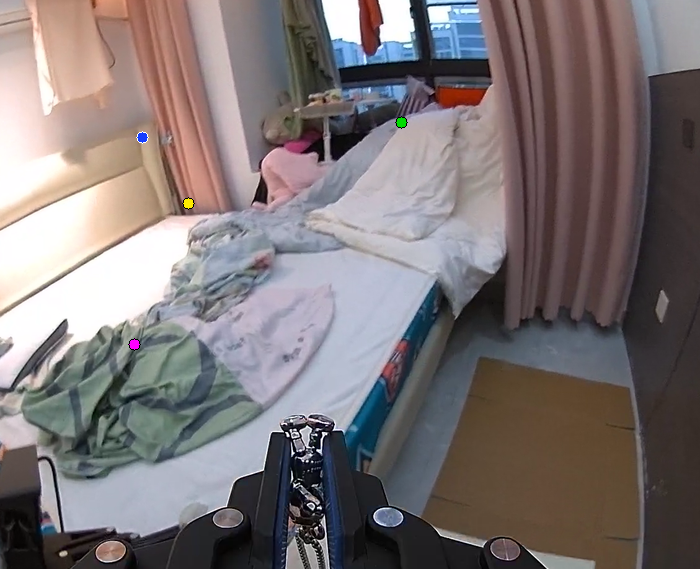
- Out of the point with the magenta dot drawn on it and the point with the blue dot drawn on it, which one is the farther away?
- The point with the blue dot drawn on it
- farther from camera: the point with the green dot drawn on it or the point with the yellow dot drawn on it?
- The point with the yellow dot drawn on it
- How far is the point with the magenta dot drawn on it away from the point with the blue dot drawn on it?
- 196.9 cm
